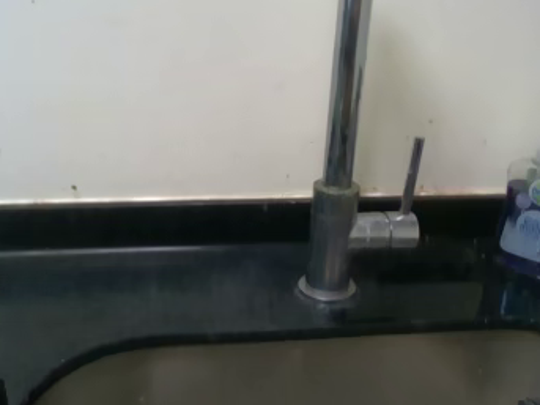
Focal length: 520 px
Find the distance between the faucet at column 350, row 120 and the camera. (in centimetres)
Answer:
Approximately 39.0 cm.
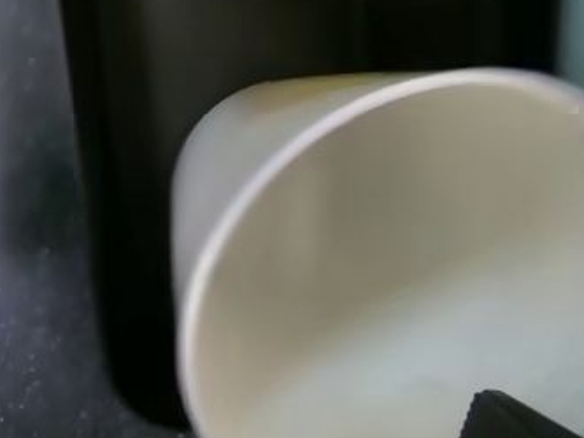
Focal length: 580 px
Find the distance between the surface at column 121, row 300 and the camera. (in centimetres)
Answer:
Approximately 15.4 cm.
